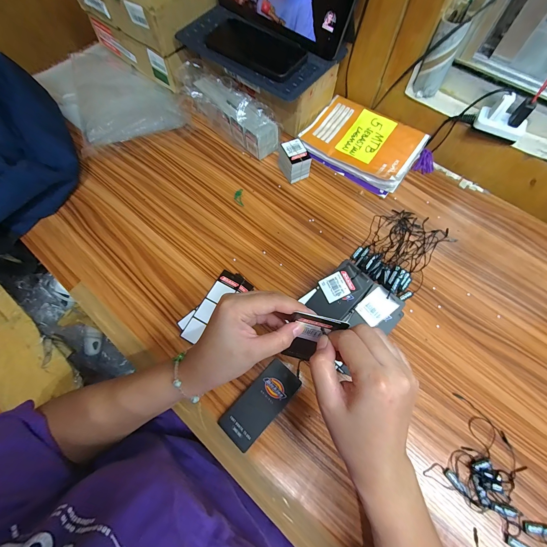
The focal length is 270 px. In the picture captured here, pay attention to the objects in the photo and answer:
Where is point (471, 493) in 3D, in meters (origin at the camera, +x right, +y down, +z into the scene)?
(0.235, 0.261, 0.316)

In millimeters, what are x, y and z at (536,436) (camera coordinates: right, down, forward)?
(333, 206, 337)

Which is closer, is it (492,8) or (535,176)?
(492,8)

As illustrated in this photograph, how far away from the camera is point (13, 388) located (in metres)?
0.364

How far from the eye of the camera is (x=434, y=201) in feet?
1.556

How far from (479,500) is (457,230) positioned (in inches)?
14.69

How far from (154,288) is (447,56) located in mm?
584

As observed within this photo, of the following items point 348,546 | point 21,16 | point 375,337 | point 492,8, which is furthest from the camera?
point 21,16

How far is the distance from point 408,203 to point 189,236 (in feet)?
1.276

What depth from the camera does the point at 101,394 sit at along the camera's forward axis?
0.266m

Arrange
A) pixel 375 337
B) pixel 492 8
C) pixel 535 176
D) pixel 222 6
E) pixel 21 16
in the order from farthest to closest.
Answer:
pixel 21 16, pixel 222 6, pixel 535 176, pixel 492 8, pixel 375 337

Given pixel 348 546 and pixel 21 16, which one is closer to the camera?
pixel 348 546

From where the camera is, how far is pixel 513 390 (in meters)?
0.361

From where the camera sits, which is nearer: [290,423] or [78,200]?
[290,423]

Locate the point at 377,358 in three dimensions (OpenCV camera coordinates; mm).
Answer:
(77, 63, 197)

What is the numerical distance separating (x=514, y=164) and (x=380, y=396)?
498 mm

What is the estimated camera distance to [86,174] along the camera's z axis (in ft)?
1.674

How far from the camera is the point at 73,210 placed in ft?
1.600

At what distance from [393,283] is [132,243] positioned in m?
0.430

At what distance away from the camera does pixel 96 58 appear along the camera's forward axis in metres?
0.632

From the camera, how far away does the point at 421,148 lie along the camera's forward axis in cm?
49.5

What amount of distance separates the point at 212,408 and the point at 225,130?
1.640ft

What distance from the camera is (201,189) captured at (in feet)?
1.623
